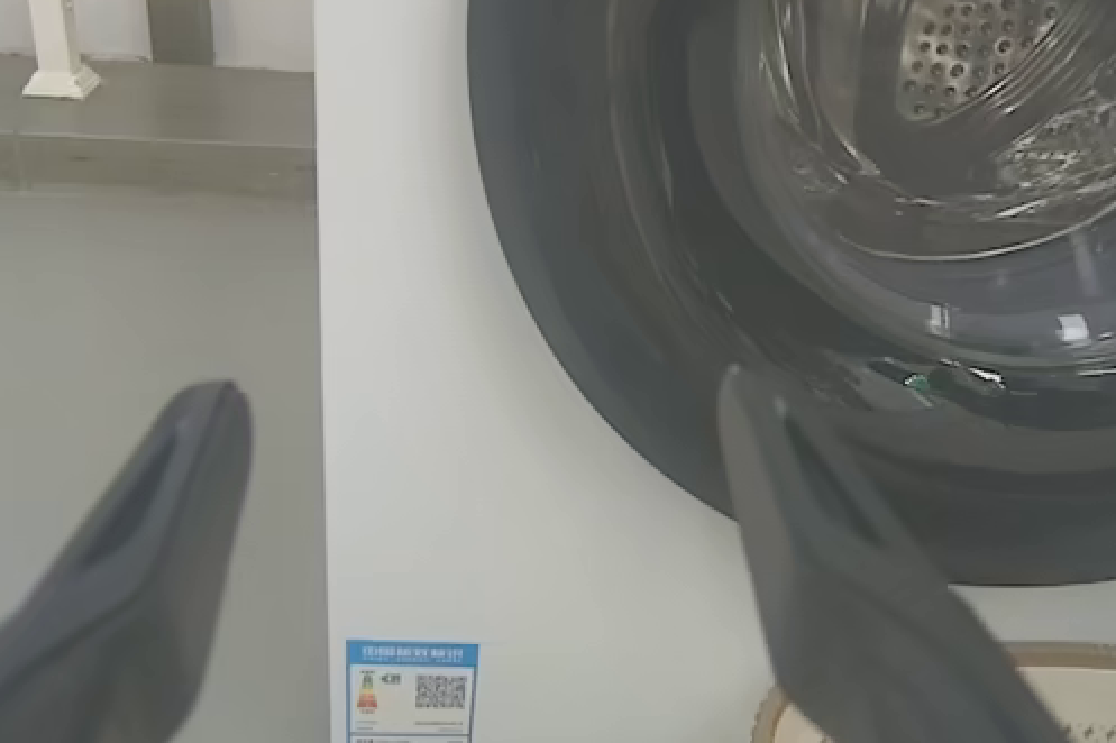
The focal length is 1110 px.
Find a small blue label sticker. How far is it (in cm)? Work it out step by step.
Position in the image: (412, 710)
Endpoints: (347, 709), (473, 712)
Size in pixels = √((473 - 347)² + (712 - 709)²) = 126 px
Actual size ≈ 6.5 cm
Depth = focal length × actual size / size in pixels = 1110 × 6.5 / 126 = 57.3 cm
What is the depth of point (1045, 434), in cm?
47.2
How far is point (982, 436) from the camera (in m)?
0.471
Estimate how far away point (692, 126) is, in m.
0.415
